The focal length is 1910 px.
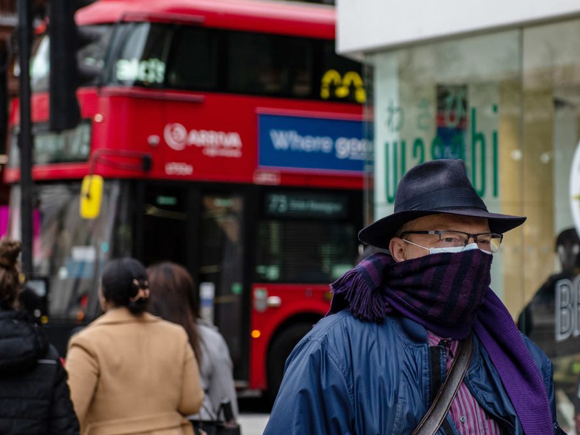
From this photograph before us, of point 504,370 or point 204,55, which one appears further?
point 204,55

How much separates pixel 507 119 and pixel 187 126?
30.5 ft

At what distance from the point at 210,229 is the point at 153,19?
2.51 meters

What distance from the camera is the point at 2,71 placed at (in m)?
16.1

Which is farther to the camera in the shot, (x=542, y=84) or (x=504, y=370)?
(x=542, y=84)

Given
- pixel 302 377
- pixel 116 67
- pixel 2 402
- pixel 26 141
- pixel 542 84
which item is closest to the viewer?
pixel 302 377

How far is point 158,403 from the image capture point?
8.75 meters

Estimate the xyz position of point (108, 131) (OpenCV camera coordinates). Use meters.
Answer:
(-2.01, -0.95, 21.16)

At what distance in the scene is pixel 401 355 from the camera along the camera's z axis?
4.31m

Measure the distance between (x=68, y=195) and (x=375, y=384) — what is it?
17701mm

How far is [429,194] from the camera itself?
4.53 meters

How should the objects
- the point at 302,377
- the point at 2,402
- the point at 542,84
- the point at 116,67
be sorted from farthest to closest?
1. the point at 116,67
2. the point at 542,84
3. the point at 2,402
4. the point at 302,377

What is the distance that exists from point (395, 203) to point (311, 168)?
60.9 ft

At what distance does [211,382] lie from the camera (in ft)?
32.9

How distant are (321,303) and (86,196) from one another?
3.75 m

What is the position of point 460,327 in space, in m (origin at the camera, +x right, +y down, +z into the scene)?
(0.40, 0.26, 4.52)

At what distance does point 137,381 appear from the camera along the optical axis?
340 inches

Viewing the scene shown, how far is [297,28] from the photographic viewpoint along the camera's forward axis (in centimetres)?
2390

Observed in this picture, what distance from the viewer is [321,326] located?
441cm

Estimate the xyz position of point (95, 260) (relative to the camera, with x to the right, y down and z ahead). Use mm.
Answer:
(-2145, 477, 21051)

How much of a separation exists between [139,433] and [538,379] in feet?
13.9

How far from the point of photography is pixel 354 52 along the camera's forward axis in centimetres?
1414

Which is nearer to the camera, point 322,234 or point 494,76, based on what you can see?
point 494,76
